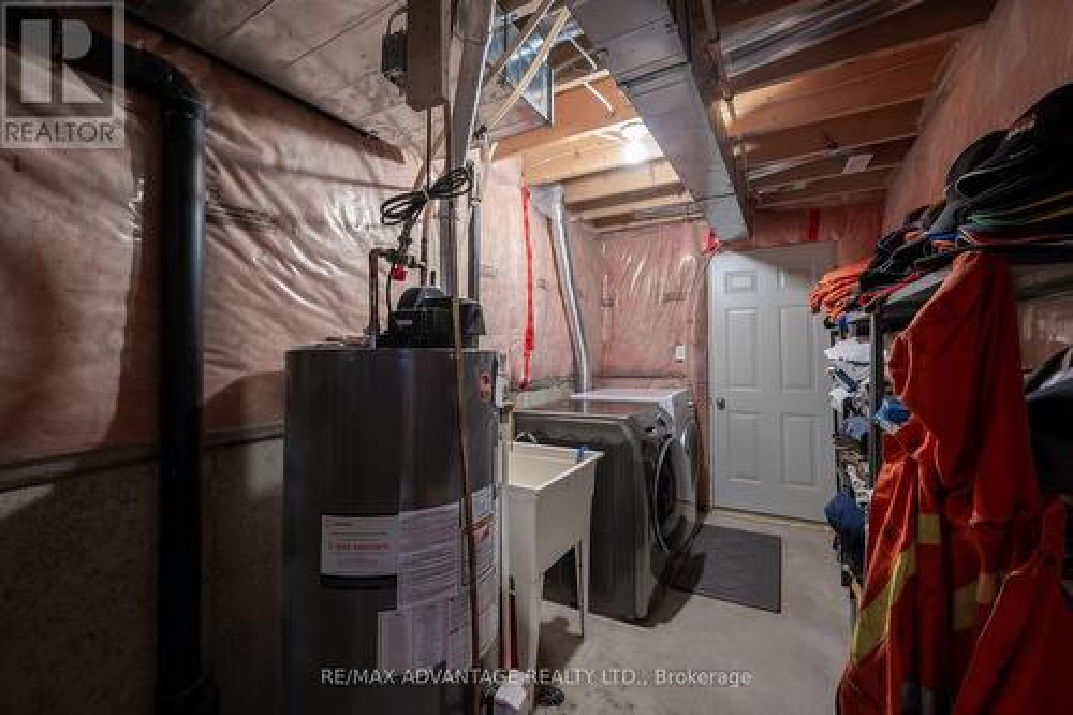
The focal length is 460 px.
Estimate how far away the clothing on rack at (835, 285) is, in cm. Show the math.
Endpoints: (866, 259), (822, 315)
Physical size ≈ 33.8 cm
Size in the image = √((866 - 822)² + (315 - 259)²) = 71 px
Depth = focal length · physical size / size in the image = 460 · 33.8 / 71 = 219.0 cm
